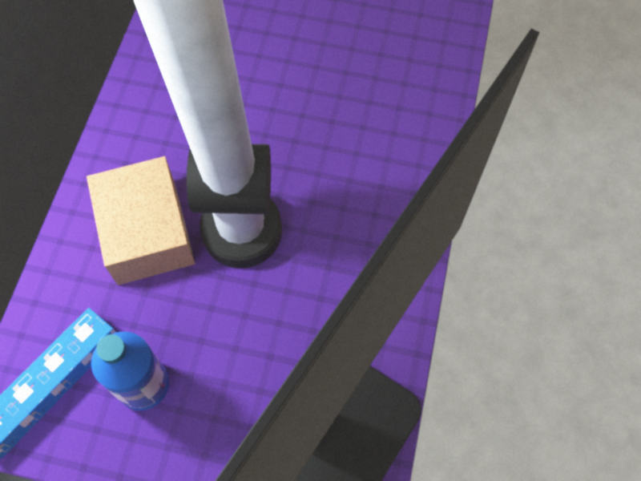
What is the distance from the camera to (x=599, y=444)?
174.9 cm

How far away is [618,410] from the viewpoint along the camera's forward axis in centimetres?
178.2

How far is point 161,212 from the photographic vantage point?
0.994 meters

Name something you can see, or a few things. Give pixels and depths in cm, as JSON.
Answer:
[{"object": "bottle", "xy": [130, 370], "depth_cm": 83.9}]

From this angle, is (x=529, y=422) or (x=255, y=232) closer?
(x=255, y=232)

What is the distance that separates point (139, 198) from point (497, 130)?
508 mm

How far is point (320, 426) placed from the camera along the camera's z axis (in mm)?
746

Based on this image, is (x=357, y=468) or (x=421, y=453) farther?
(x=421, y=453)

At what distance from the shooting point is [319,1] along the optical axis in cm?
123.7

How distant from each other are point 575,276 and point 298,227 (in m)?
1.116

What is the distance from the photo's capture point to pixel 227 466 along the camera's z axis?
466 millimetres

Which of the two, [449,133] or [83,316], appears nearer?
[83,316]

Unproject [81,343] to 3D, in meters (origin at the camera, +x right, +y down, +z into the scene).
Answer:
(-0.307, 0.132, 0.950)

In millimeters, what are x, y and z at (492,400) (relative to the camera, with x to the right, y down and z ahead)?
(416, 387, 1791)

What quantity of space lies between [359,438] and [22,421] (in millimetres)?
417

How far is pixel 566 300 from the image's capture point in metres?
1.899

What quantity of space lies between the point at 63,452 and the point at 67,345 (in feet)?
0.439

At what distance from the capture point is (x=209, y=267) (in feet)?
3.400
